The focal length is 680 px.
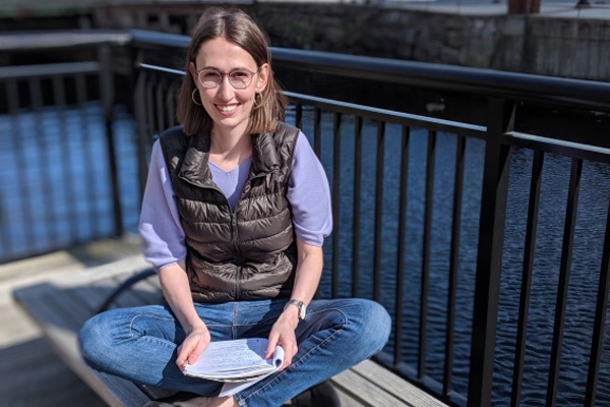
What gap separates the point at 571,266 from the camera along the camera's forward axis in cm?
193

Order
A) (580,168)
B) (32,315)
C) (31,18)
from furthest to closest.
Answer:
(31,18)
(32,315)
(580,168)

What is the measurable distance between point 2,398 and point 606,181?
221 centimetres

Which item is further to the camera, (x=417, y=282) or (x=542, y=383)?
(x=417, y=282)

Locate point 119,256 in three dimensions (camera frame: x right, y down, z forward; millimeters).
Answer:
(-1020, 293, 3721)

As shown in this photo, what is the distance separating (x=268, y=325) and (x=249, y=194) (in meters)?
0.37

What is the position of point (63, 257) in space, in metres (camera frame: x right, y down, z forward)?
(-1.35, 0.30, 3.79)

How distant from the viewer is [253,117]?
191cm

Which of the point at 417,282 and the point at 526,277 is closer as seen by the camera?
the point at 526,277

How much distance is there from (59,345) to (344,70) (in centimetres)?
142

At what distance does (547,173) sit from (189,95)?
102cm

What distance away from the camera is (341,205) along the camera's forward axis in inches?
114

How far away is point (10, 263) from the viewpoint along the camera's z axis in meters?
3.78

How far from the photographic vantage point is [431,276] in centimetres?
380

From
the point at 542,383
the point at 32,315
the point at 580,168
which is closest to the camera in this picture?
the point at 580,168

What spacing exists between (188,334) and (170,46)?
1.69 m

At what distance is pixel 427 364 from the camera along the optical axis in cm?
337

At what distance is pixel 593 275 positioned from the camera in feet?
6.41

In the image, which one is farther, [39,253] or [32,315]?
[39,253]

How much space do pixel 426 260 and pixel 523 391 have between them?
0.52 meters

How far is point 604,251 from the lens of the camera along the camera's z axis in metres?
1.73

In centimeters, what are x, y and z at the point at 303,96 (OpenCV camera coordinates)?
(-1, -40, 253)

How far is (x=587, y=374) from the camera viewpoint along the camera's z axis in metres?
1.96
